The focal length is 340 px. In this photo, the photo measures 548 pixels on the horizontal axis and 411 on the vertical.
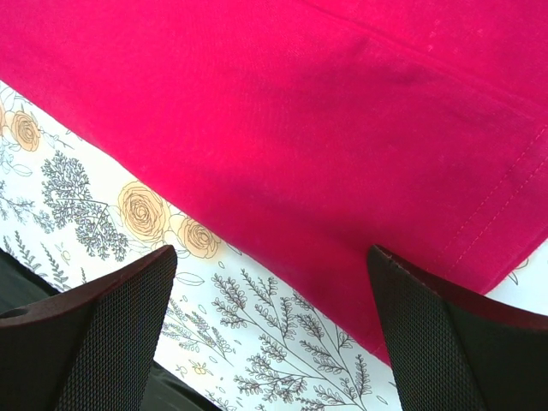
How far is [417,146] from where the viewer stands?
0.132 m

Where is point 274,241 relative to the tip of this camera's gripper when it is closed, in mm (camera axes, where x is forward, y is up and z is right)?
(18, 3, 1)

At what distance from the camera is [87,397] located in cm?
8.0

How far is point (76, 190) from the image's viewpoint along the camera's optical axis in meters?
0.221

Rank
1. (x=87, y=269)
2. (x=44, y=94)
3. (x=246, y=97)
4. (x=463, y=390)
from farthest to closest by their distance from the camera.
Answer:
(x=87, y=269) > (x=44, y=94) > (x=246, y=97) > (x=463, y=390)

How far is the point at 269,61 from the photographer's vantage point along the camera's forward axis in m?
0.145

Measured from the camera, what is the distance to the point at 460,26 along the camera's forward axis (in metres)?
0.116

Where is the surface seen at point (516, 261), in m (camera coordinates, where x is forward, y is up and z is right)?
(0.129, -0.020, 0.094)

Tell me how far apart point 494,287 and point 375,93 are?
9.2cm

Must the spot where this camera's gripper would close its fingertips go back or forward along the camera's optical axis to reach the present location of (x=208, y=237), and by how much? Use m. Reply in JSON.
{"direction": "forward", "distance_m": 0.039}

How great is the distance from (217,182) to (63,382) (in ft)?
0.369

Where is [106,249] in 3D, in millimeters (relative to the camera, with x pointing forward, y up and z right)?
(226, -27, -113)

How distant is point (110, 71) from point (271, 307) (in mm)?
155

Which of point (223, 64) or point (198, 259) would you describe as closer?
point (223, 64)

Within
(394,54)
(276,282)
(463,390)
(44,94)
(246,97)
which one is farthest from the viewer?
(44,94)

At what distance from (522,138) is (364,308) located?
0.095 meters

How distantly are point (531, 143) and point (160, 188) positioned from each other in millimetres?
170

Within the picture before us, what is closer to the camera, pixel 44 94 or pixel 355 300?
pixel 355 300

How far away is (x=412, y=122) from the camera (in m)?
0.130

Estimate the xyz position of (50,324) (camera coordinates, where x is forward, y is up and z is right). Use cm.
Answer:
(6.7, -2.3, -4.5)

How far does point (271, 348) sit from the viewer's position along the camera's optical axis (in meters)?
0.193

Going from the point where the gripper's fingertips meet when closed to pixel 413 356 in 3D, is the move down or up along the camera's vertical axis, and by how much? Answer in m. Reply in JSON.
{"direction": "down", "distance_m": 0.025}

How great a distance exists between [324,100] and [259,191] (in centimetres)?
5.1

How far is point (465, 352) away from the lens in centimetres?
7.3

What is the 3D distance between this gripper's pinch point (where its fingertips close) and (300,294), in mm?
36

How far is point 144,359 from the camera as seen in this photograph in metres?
0.113

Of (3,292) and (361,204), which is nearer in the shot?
(361,204)
